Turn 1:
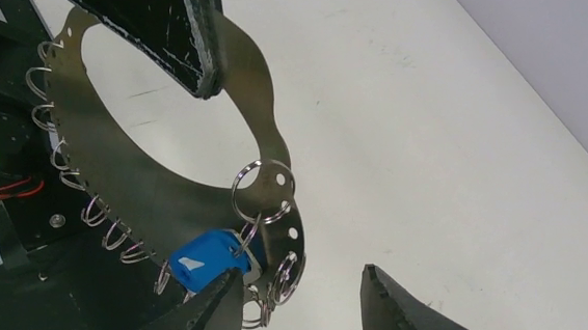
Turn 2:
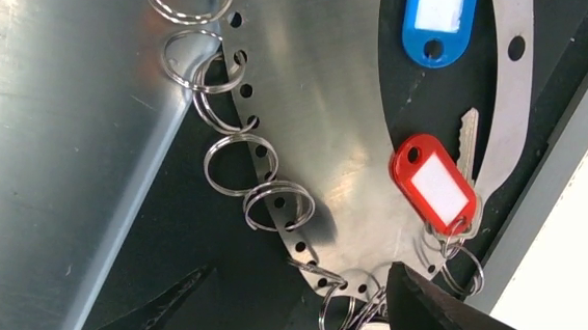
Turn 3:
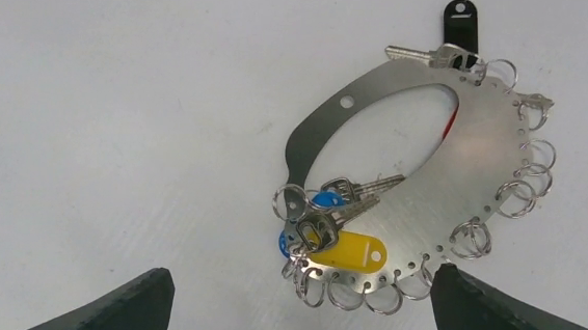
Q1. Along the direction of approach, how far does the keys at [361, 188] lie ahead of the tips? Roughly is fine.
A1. 11 cm

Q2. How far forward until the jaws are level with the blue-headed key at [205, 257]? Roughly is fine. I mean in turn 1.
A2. 2 cm

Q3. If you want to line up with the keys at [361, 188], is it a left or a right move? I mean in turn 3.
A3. right

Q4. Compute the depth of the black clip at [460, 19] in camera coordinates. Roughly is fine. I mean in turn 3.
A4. 30 cm

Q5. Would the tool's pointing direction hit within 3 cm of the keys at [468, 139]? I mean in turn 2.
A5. no

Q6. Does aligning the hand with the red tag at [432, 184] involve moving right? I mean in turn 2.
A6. yes

